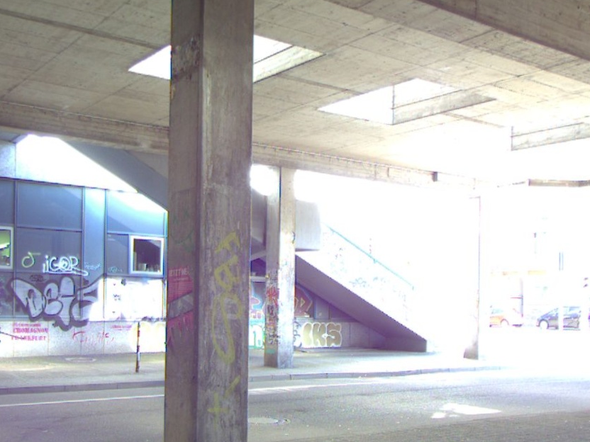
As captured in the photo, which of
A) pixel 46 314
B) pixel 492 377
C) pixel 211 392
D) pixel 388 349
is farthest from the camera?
pixel 388 349

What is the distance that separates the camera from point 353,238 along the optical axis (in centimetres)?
2262

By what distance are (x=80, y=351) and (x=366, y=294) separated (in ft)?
27.3

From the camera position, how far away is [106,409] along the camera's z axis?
28.5 ft

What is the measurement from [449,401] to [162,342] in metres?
6.20

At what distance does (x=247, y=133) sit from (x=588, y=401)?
22.7ft

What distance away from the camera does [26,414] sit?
818 centimetres

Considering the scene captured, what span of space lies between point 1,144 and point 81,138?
3.19 m

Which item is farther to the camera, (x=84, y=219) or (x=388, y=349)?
(x=388, y=349)

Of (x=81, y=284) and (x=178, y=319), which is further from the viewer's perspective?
(x=81, y=284)

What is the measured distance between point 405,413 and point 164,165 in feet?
16.8

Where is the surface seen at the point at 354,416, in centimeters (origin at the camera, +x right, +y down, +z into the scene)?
(73, 235, 873)

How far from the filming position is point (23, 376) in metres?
11.4

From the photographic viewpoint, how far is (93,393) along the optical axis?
1034 cm

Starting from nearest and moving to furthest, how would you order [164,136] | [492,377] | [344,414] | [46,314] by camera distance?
[164,136], [344,414], [492,377], [46,314]

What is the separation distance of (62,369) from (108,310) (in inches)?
165

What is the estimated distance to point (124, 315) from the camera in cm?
1736

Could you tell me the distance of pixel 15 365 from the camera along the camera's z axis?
13.2 meters

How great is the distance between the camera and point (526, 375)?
15064mm

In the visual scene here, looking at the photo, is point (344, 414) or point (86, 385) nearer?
point (344, 414)

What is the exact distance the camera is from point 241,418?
8.43m

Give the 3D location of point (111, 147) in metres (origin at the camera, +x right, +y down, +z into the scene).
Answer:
(-3.92, -1.51, 14.73)

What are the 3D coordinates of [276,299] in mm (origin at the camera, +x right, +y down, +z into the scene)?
(-433, 1727, 15939)
